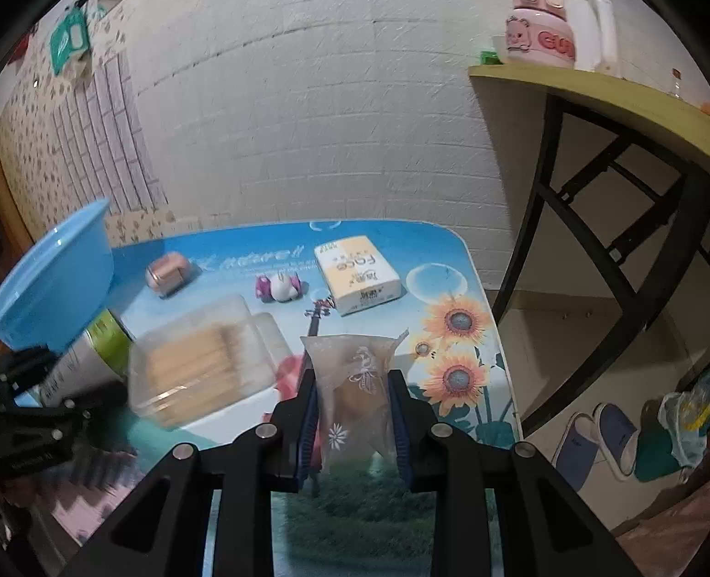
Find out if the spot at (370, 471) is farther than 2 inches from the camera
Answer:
yes
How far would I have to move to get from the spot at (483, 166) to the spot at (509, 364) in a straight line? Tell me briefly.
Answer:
Best guess: 23.0 inches.
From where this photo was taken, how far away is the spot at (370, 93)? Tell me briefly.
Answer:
Roughly 20.5 inches.
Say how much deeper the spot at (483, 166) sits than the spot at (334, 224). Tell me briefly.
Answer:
11.9 inches behind.
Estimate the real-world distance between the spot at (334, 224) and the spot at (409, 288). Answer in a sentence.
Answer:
It's about 4.9 inches.
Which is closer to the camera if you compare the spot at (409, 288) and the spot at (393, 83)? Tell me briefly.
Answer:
Going with the spot at (409, 288).
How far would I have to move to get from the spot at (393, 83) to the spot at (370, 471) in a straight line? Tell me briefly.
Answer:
roughly 26.4 inches
